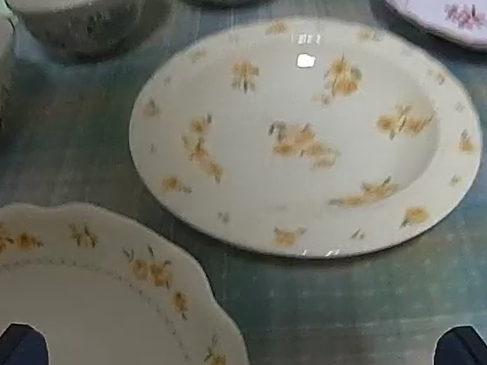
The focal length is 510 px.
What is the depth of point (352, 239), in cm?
22.5
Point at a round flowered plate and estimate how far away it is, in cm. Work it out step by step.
Location: (295, 137)
Edge pixels: (129, 133), (480, 143)
Size in the image = sqrt((480 - 129)^2 + (143 - 133)^2) = 351 px
Real size: about 20.0 cm
Distance from the camera = focal length * real size / size in the image = 510 * 20.0 / 351 = 29.1 cm
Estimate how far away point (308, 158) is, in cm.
29.9
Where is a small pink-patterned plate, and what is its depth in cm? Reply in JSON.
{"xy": [469, 0], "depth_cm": 42.5}
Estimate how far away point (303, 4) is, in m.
0.439
